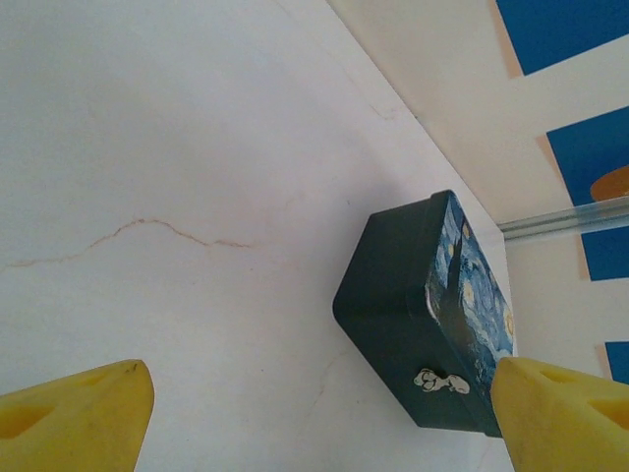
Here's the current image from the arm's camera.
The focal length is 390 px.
The image puts the spot at pixel (266, 96) at a depth of two hundred seventy-seven millimetres.
The image puts the spot at pixel (509, 155) at a depth of six hundred thirty millimetres.
The image puts the spot at pixel (53, 127) at a depth of one hundred sixty millimetres.
